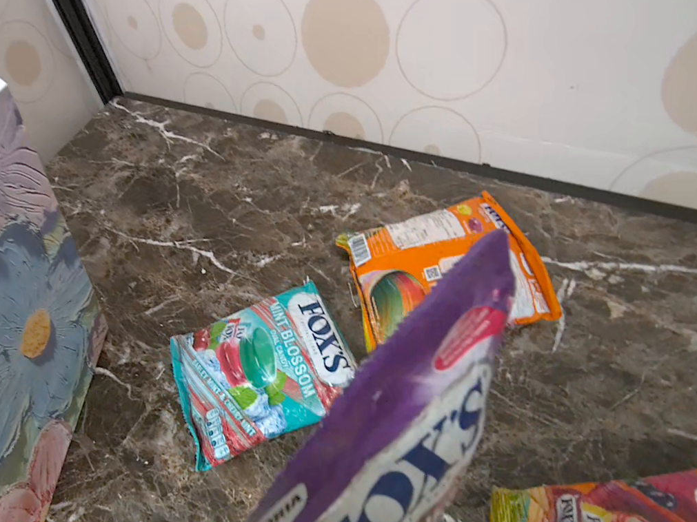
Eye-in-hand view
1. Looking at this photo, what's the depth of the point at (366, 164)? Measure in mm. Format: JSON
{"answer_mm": 563}
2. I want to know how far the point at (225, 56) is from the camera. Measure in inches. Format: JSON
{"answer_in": 24.6}
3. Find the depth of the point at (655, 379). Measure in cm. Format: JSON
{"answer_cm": 39.8}
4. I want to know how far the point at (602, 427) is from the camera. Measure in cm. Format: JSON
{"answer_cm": 37.8}
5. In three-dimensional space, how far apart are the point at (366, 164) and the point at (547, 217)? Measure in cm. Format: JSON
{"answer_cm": 18.6}
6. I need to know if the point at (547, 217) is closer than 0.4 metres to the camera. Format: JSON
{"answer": false}
